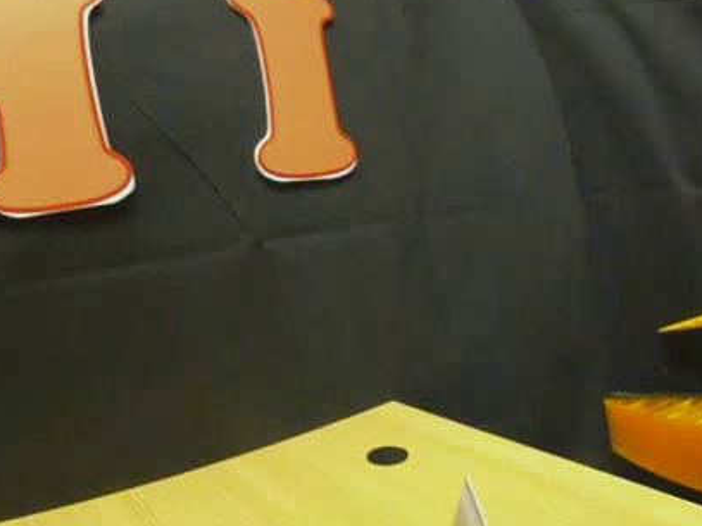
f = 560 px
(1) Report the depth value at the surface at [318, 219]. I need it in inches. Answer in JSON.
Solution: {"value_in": 30.2}
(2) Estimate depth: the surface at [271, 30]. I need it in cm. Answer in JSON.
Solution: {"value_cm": 69.4}
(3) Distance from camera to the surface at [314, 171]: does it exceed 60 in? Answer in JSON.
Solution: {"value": false}
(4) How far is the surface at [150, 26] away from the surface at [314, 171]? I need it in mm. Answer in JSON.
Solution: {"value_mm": 296}
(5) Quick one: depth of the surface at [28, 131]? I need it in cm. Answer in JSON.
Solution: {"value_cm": 49.3}
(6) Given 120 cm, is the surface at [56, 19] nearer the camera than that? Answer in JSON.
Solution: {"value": true}
